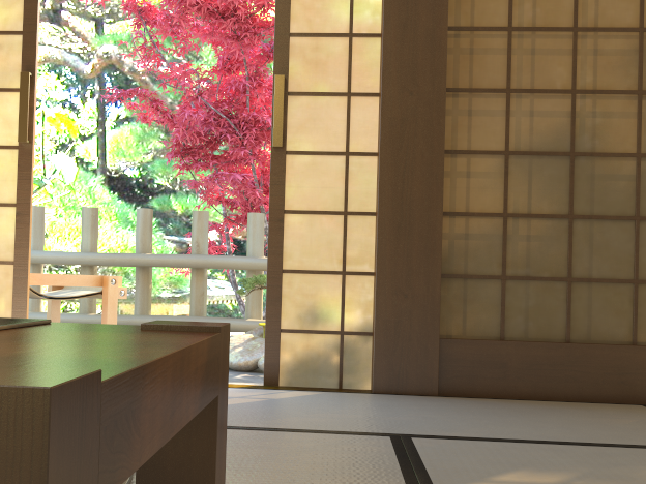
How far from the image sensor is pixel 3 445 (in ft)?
1.92

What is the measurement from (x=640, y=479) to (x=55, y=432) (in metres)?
1.83

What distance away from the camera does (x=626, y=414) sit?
10.8 feet

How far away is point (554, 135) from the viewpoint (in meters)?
3.75

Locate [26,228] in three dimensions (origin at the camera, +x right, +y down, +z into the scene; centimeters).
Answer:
(-127, -6, 387)

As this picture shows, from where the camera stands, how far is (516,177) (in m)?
3.74

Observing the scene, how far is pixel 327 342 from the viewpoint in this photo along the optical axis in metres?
3.83

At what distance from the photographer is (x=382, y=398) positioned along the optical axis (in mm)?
3446

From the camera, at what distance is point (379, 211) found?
3.65m

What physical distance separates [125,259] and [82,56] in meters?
4.24

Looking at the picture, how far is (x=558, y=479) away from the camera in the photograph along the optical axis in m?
2.10

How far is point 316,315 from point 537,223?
966mm

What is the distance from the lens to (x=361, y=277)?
12.6 feet

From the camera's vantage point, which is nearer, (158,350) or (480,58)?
(158,350)

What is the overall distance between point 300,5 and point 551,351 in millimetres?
1750

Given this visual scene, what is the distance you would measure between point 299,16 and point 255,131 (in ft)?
9.44

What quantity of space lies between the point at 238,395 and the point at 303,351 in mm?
536

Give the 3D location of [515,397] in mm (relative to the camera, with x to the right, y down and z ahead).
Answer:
(750, 612, 3655)

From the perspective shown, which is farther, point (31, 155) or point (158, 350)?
point (31, 155)

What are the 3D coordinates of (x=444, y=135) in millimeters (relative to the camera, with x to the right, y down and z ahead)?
(475, -416, 3663)

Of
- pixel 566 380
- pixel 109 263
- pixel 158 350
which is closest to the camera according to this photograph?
pixel 158 350

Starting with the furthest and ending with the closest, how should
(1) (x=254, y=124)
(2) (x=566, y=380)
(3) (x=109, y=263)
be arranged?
(1) (x=254, y=124)
(3) (x=109, y=263)
(2) (x=566, y=380)

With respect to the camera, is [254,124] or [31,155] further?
[254,124]
